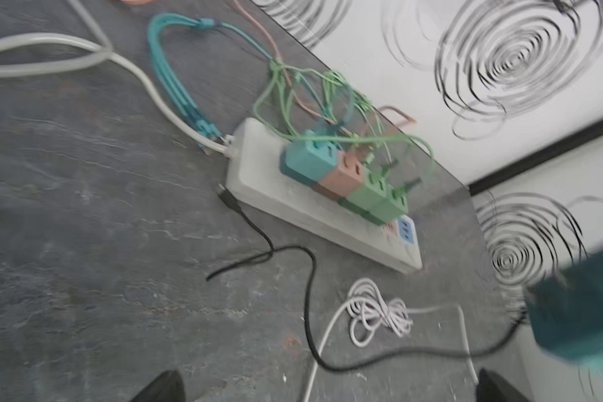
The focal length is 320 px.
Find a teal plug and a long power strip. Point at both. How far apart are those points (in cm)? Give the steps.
Teal plug: at (309, 157), depth ≈ 31.0 cm
Long power strip: at (257, 184), depth ≈ 30.0 cm
Difference across the image ≈ 5.3 cm
Depth difference = 31.0 - 30.0 = 1.0 cm
Total distance = √(difference across the image² + depth difference²) = √(5.3² + 1.0²) = 5.4 cm
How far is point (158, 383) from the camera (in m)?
0.085
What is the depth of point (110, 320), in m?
0.205
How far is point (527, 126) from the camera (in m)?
0.781
